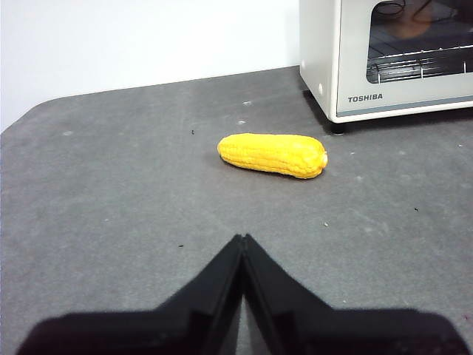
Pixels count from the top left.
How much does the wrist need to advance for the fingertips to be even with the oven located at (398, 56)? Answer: 29.7 cm
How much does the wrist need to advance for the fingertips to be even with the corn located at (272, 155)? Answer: 24.8 cm
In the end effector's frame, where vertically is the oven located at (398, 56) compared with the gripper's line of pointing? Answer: up 6.6 cm
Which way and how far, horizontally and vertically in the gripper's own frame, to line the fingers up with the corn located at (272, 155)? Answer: right 3.2 cm and down 3.5 cm
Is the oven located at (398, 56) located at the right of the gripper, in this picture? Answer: yes
